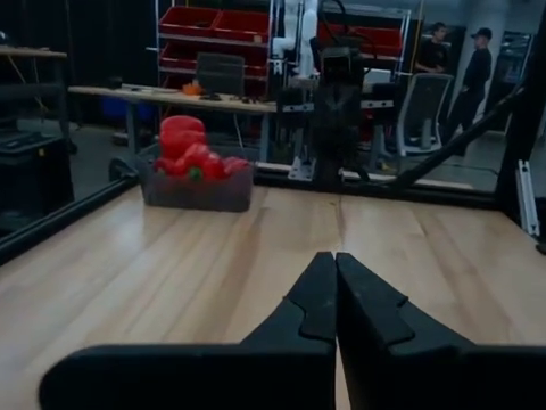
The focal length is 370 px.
Operator: depth from camera for the spot at pixel 441,242
Measure in mm.
Robot: 556
Operator: please estimate depth for the spot at pixel 27,160
Measure in mm.
Robot: 1975
Operator: How far does the spot at pixel 271,177 lie from the point of view of this shot (mm)?
Robot: 769
Operator: Give the depth of the spot at pixel 350,277 relative to the camera. Measure in mm.
Robot: 86
Operator: The spot at pixel 358,384 or the spot at pixel 449,277, which one's closer?
Robot: spot at pixel 358,384
Operator: distance camera the spot at pixel 0,263
Measure in mm.
Robot: 435
Operator: Say how far the spot at pixel 449,277 is from the spot at pixel 358,384. Measure in mm.
Robot: 440
